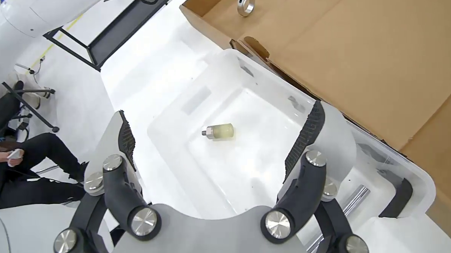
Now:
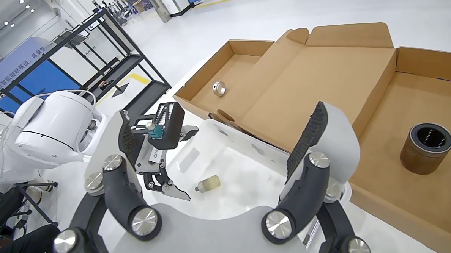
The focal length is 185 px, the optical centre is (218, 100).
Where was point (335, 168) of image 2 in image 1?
on the gripper
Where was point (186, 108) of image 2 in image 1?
[198, 28]
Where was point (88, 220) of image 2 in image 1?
on the gripper
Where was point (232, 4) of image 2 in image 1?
out of view
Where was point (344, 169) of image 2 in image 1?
on the gripper
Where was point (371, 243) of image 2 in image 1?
[412, 240]
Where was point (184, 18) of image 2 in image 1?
out of view
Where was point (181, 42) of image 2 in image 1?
out of view
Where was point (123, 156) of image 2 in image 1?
on the gripper
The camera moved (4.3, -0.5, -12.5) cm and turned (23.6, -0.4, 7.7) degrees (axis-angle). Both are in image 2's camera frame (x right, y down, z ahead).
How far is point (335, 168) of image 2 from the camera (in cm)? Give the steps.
Match in image 1: it moves with the camera, so can't triangulate
Depth by eye ≈ 8.3 cm
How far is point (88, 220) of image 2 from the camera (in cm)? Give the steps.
Match in image 1: it moves with the camera, so can't triangulate
Depth by eye ≈ 6.9 cm
